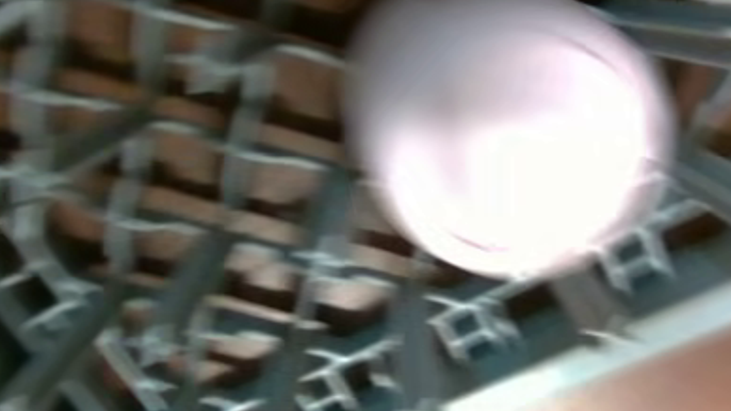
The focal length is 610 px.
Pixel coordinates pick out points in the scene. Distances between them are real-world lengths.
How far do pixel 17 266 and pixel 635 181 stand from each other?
0.231 m

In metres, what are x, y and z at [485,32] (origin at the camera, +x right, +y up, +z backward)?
(0.022, 0.032, -0.119)

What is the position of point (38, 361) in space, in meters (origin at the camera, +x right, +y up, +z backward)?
(-0.104, -0.049, -0.185)

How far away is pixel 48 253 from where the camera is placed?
9.39 inches

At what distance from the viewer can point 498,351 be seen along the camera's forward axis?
9.62 inches

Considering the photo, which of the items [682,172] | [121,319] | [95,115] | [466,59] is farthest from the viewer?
[121,319]

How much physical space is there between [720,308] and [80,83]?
24.8 centimetres

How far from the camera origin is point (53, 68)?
0.724 feet

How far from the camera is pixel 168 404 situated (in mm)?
258

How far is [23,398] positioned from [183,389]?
9.0cm

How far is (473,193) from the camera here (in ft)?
0.409

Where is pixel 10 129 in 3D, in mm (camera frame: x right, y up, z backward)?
(-137, 29, -232)

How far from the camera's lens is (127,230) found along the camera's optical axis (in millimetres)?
237

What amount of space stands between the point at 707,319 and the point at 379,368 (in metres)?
0.126

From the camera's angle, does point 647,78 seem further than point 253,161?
No

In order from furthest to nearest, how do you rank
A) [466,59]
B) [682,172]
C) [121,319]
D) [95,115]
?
[121,319] → [95,115] → [682,172] → [466,59]

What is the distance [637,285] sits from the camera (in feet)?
0.780

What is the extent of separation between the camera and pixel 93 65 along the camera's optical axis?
224 millimetres

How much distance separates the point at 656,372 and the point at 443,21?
0.207 m

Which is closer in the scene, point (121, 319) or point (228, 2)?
point (228, 2)

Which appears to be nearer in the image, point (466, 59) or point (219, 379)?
point (466, 59)

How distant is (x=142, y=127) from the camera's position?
0.693 ft

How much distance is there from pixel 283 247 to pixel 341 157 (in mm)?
43
